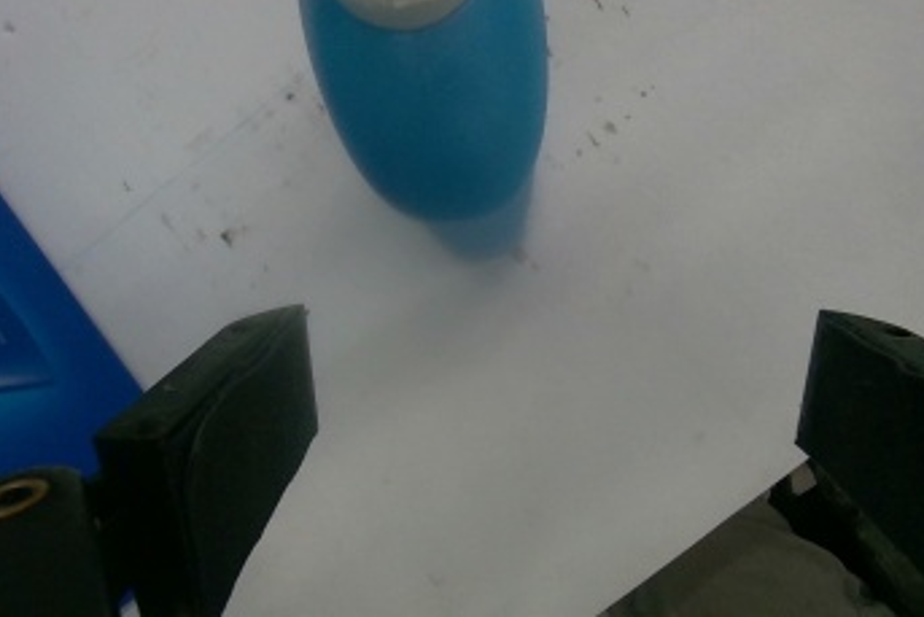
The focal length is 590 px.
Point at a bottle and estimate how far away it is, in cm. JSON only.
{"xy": [437, 103], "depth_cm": 11.8}
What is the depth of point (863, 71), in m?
0.280
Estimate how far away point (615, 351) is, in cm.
28.3
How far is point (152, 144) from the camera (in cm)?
29.1
